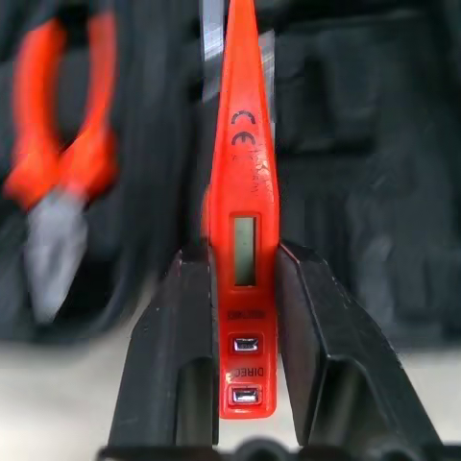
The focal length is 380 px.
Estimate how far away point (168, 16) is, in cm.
17.3
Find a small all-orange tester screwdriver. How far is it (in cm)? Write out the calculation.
Position in the image: (239, 230)
Edge pixels: (206, 209), (279, 209)
Apparent span = 279 − 206 = 73 px
Real span ≈ 1.7 cm
Depth = focal length × real span / apparent span = 380 × 1.7 / 73 = 8.8 cm
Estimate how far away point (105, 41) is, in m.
0.174
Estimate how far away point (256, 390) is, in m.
0.097
